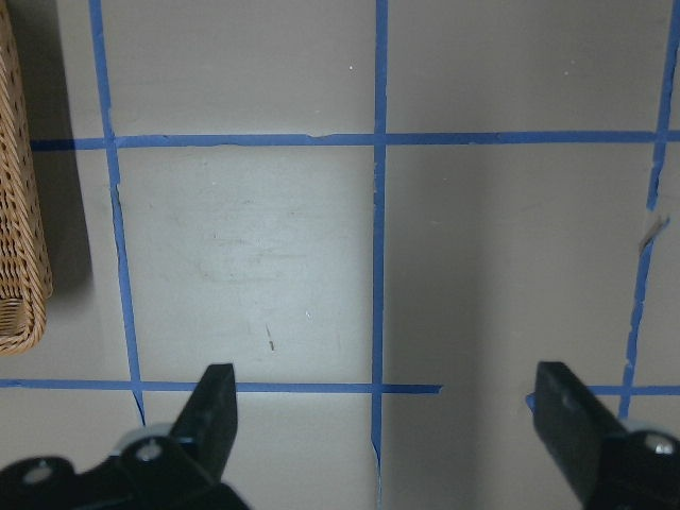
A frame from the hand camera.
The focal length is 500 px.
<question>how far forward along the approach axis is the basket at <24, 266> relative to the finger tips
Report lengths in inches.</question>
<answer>9.4 inches</answer>
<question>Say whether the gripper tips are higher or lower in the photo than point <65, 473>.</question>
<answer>higher</answer>
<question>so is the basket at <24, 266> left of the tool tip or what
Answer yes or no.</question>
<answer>yes</answer>
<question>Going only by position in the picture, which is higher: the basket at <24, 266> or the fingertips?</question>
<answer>the basket at <24, 266></answer>
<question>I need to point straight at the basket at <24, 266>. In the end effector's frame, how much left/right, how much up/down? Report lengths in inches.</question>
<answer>left 11.0 inches / down 0.9 inches</answer>
